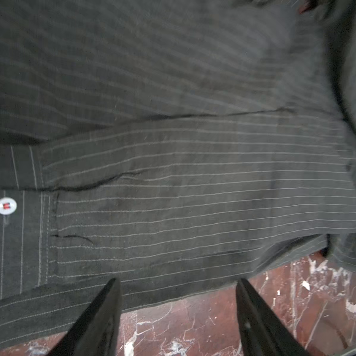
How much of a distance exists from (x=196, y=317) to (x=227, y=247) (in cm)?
9.5

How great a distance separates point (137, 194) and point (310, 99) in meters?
0.321

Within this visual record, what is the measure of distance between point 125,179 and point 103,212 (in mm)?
34

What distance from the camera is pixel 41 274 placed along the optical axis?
16.7 cm

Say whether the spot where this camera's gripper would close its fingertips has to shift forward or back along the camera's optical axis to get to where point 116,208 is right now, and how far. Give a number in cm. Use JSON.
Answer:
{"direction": "forward", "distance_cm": 9.5}

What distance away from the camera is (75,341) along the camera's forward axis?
0.200ft

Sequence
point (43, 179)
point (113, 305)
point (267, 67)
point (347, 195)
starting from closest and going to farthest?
point (113, 305), point (43, 179), point (267, 67), point (347, 195)

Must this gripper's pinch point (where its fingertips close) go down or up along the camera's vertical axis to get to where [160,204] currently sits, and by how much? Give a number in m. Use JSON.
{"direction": "up", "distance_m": 0.024}

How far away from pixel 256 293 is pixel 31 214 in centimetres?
16.7

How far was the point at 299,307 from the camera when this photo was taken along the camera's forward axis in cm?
35.2

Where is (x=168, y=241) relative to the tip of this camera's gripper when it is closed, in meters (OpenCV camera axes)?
(-0.010, 0.015, 0.126)

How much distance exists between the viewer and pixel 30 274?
162 millimetres

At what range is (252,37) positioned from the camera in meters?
0.258

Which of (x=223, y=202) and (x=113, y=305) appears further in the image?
(x=223, y=202)

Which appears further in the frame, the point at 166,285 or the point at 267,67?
the point at 267,67

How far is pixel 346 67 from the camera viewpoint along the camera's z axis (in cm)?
30.4

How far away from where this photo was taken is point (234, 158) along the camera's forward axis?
24.7 centimetres

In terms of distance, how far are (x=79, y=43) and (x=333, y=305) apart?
1.891 feet

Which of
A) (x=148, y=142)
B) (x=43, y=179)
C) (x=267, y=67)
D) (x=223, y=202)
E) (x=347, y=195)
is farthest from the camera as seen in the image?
(x=347, y=195)

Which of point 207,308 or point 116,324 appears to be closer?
point 116,324

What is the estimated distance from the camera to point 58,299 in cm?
17.1

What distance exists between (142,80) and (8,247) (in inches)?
6.81

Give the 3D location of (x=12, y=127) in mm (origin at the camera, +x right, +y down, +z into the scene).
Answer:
(-120, -34, 146)

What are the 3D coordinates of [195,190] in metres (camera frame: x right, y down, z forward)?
(0.021, 0.013, 0.231)

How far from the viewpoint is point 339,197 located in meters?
0.324

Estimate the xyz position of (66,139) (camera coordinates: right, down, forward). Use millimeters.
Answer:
(-90, -29, 163)

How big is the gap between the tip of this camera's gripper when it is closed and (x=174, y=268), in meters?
0.139
